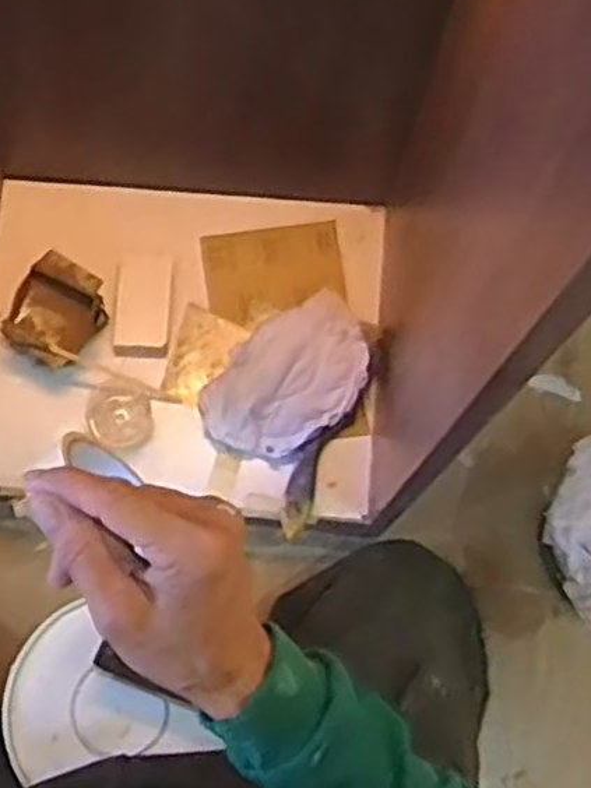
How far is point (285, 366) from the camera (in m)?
0.872
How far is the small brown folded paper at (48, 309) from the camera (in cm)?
92.0
